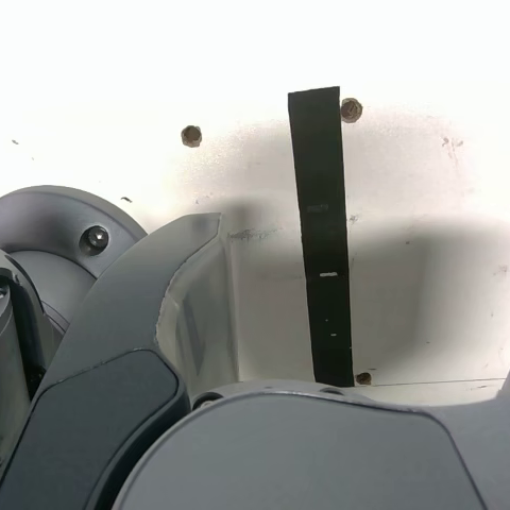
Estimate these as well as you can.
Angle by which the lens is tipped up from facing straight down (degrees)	25 deg
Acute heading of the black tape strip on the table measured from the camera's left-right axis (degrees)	82 deg
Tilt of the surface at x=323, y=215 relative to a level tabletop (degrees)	0 deg
